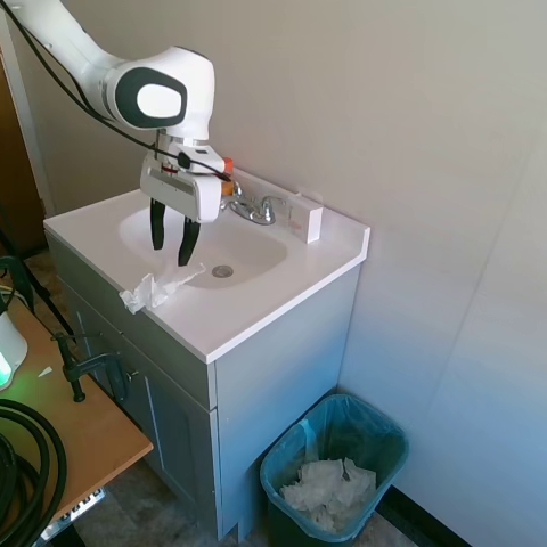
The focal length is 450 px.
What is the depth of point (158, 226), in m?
0.841
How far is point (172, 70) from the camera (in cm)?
67.0
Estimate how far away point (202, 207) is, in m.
0.719
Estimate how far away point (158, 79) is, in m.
0.640
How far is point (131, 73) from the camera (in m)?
0.627
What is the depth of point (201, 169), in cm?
70.5
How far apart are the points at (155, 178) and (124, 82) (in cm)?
20.3
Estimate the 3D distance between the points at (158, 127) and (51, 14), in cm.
20.0
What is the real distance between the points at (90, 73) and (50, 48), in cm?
6.1
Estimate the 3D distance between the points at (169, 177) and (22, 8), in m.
0.305
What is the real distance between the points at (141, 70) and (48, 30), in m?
0.141
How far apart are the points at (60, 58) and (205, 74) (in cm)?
21.3
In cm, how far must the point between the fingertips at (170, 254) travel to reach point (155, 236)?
4.7
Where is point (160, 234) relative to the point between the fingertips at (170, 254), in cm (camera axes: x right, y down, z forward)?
-2.3, -4.0, 1.5
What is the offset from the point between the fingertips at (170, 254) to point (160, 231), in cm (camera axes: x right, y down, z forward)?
-2.2, -4.4, 1.4
